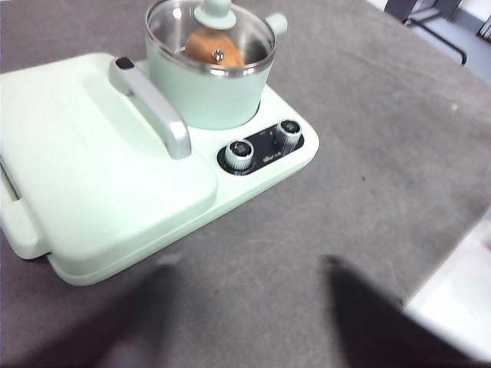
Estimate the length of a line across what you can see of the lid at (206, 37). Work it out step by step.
True size ≈ 15.1 cm
Opposite edges: (149, 37), (275, 37)
Size in the image = 275 − 149 = 126 px
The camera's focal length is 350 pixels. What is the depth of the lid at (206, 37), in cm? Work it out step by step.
Distance = focal length × true size / size in the image = 350 × 15.1 / 126 = 41.9 cm
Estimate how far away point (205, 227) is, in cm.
42.0
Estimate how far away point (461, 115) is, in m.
0.686
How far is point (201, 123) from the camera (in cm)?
43.9
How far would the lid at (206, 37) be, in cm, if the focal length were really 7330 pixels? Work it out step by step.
Distance = focal length × true size / size in the image = 7330 × 15.1 / 126 = 878.4 cm
